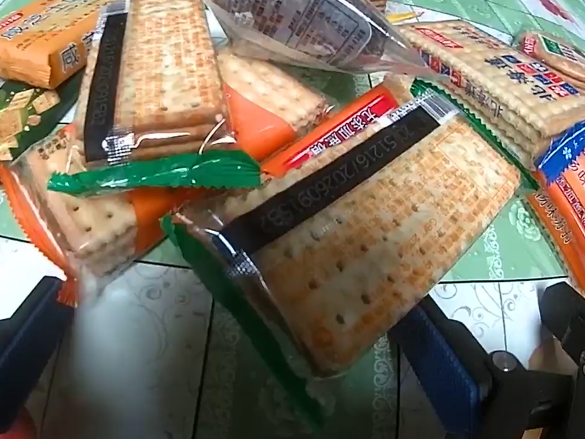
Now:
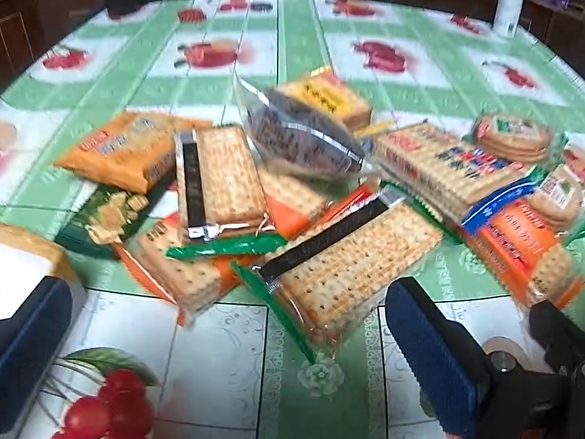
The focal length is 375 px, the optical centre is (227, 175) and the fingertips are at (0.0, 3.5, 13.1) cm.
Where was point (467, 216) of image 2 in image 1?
[543, 154]
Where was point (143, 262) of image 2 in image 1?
[31, 192]
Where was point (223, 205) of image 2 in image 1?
[148, 101]
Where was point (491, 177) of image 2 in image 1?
[566, 103]
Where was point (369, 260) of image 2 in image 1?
[421, 219]
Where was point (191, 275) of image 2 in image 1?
[92, 217]
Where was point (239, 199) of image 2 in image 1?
[177, 91]
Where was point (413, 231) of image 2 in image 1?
[482, 167]
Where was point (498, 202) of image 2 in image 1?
[578, 141]
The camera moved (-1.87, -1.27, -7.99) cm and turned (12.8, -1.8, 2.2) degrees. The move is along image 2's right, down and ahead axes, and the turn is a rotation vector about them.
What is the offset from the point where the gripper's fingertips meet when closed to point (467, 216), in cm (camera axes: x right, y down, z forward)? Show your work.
Match in image 1: (543, 154)
Lens distortion: too large to triangulate
Estimated depth ~ 16.7 cm
Right of the camera ~ 12.7 cm
Down from the camera ~ 2.1 cm
Offset = (right, down, depth) - fingertips = (12.7, 2.1, 16.7) - (0.0, 3.5, 13.1) = (12.7, -1.4, 3.6) cm
If I closed now, would that point be between the fingertips? no
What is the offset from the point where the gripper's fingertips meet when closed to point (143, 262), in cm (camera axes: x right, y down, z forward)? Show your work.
Match in image 1: (31, 192)
Lens distortion: too large to triangulate
Estimated depth ~ 19.1 cm
Right of the camera ~ -4.4 cm
Down from the camera ~ 4.6 cm
Offset = (right, down, depth) - fingertips = (-4.4, 4.6, 19.1) - (0.0, 3.5, 13.1) = (-4.4, 1.1, 6.0) cm
If I closed now, would that point be between the fingertips? no
